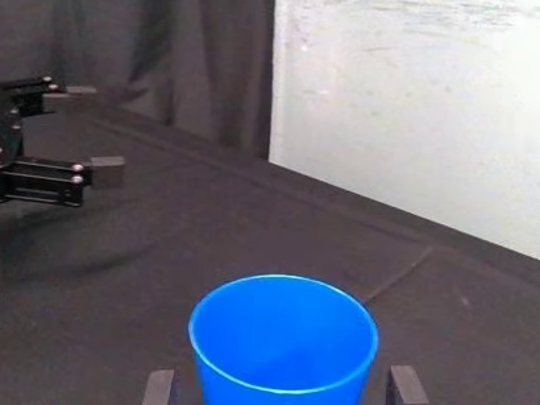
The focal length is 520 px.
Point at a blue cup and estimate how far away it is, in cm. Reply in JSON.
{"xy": [286, 346], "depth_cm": 21.6}
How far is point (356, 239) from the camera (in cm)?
40.6
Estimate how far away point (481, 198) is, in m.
0.696
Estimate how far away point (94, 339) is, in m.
0.293
